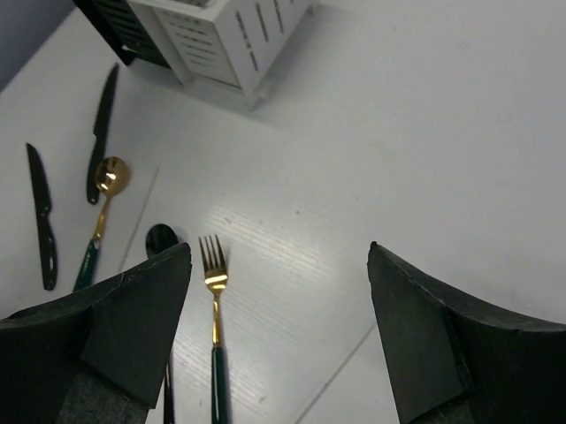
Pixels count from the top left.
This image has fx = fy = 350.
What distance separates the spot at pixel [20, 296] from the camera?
15.2 inches.
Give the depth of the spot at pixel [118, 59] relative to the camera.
19.5 inches.
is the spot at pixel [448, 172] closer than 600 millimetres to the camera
Yes.
